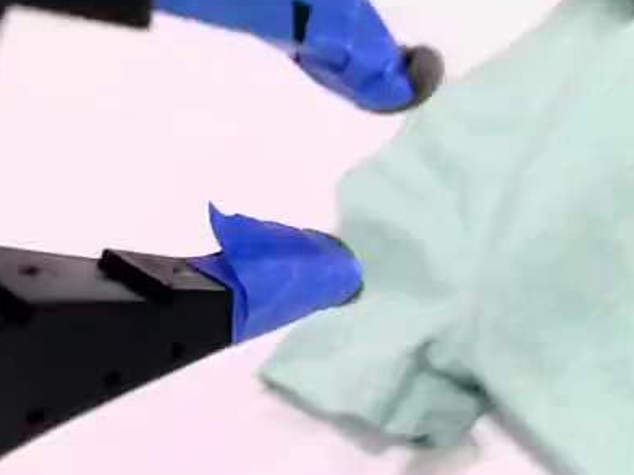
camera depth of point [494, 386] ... 175 mm
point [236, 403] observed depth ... 227 mm
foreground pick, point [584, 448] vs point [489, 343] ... point [584, 448]
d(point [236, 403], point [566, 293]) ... 112 mm
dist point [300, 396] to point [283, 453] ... 19 mm
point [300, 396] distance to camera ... 211 mm
